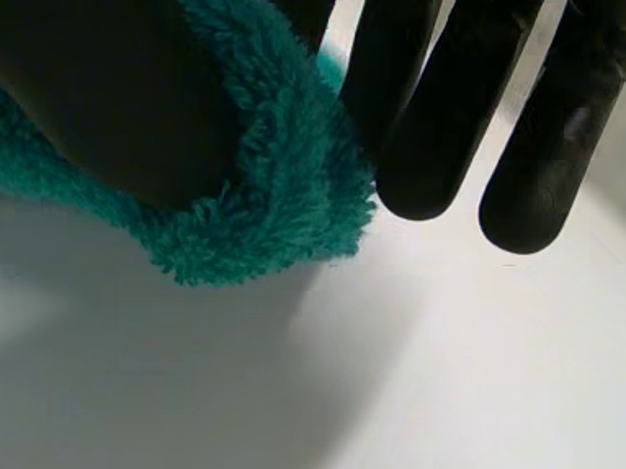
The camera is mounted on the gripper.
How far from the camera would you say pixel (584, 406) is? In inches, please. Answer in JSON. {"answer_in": 14.0}
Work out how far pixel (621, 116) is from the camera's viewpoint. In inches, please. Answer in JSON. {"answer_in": 23.1}
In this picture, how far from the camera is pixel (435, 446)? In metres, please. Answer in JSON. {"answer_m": 0.275}
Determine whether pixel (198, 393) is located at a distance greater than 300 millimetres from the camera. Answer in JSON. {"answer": false}
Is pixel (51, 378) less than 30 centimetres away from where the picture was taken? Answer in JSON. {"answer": true}
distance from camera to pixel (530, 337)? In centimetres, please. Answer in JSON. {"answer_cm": 36.7}
